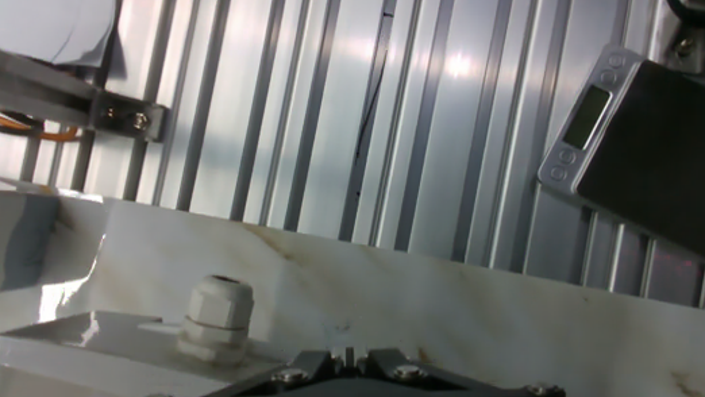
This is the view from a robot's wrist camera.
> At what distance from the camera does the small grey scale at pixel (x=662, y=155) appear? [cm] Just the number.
39.9
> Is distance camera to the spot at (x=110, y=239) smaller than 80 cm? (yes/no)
Yes
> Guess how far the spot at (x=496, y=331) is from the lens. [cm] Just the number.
41.7
